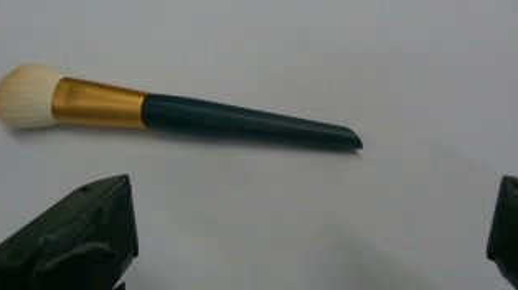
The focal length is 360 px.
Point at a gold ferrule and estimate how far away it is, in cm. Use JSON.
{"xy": [88, 102], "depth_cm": 16.6}
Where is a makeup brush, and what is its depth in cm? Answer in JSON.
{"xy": [42, 99], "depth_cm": 16.7}
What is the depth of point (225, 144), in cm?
17.0
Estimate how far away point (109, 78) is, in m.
0.19
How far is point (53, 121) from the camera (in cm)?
17.2
